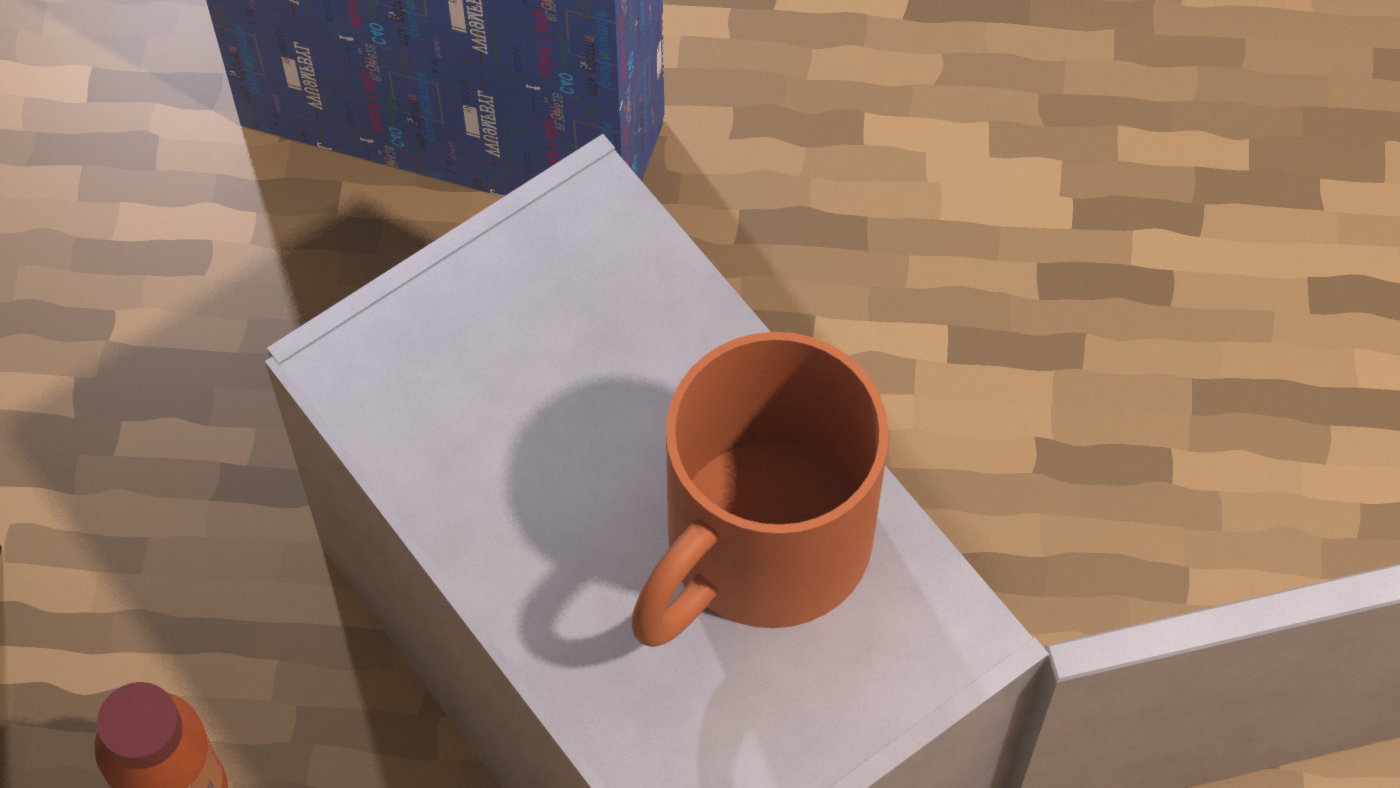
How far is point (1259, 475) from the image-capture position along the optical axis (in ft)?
3.910

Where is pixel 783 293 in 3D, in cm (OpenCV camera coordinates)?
(3.7, -4.4, 123.0)

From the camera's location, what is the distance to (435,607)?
101.0 cm

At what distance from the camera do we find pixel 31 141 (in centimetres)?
126.2

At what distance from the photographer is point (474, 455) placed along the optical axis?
100.2cm

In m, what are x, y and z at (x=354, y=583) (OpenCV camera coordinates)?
(-0.142, 0.078, 1.154)

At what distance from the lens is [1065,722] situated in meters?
1.010

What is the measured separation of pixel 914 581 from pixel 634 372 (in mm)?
128

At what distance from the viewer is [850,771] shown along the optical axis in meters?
0.951

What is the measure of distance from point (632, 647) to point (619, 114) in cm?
27.5

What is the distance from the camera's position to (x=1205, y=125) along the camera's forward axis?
126.8cm

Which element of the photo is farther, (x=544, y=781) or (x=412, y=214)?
(x=412, y=214)

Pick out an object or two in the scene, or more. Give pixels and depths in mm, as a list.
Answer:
- bottle (154,741): 1047 mm

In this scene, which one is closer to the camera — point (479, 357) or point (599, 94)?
point (479, 357)

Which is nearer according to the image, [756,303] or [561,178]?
[561,178]

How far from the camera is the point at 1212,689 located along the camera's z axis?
1017 millimetres

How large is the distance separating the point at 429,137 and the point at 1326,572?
0.427 m

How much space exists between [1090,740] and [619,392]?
8.58 inches
